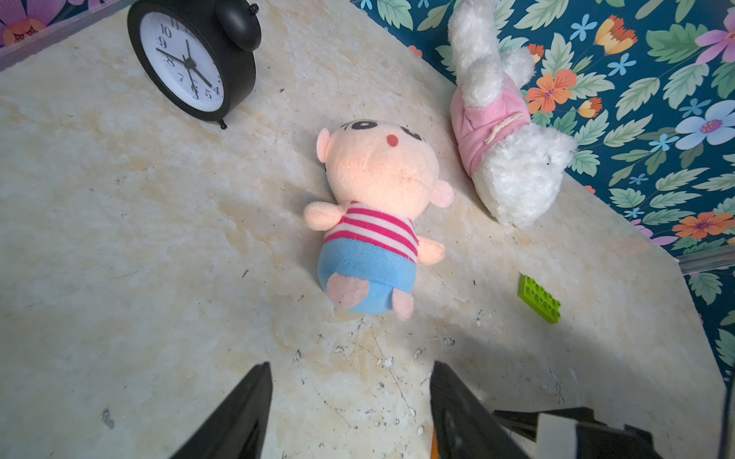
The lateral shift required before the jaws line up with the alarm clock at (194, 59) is 13.0 cm to the left.
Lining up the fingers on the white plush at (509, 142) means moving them 19.1 cm to the right and 3.7 cm up.
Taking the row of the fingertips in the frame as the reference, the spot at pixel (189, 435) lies below it.
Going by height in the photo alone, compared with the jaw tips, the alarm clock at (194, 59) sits higher.
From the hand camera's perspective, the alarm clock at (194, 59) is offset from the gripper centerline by 11.1 cm up.
